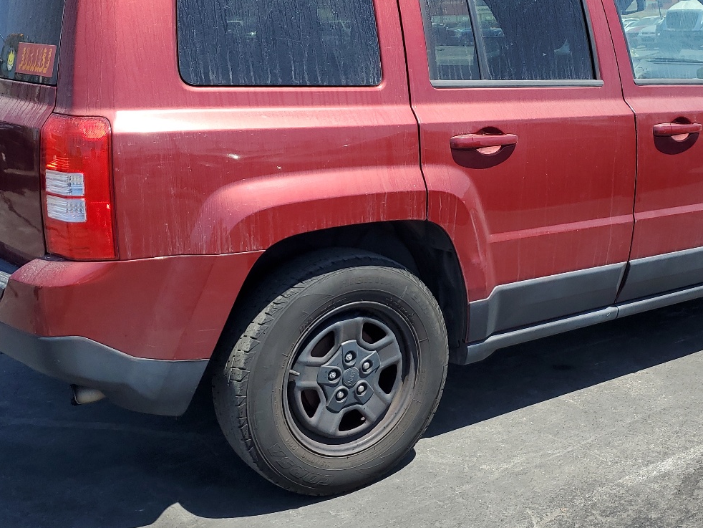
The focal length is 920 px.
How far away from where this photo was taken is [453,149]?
3.28 m

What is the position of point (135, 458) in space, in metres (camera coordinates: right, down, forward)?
(-0.82, 0.74, 3.64)

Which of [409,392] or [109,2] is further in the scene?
[409,392]

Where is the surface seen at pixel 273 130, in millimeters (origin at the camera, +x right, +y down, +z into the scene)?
(-246, -425, 2923)

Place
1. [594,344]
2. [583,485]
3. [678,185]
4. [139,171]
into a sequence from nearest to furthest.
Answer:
[139,171]
[583,485]
[678,185]
[594,344]

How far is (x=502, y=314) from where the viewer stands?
3.59 m

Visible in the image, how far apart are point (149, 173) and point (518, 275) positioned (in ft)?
5.00

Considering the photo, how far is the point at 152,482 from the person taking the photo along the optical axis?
11.3 feet

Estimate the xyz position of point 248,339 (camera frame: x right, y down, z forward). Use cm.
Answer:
(-33, 24, 299)

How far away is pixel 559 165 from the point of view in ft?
11.6

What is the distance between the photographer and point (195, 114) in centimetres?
283

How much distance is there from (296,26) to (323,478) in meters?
1.55

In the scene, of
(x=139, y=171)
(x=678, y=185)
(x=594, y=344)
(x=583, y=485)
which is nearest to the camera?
(x=139, y=171)

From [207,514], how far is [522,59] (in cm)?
204

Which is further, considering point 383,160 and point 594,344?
point 594,344

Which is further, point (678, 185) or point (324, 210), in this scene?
point (678, 185)

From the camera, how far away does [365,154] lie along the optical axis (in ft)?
10.2

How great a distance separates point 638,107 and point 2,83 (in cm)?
247

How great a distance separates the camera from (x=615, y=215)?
12.4ft

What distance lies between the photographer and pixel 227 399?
10.00 feet

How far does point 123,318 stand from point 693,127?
2538 mm

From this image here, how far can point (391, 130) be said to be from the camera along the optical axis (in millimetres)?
3141

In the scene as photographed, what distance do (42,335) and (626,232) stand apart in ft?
7.68
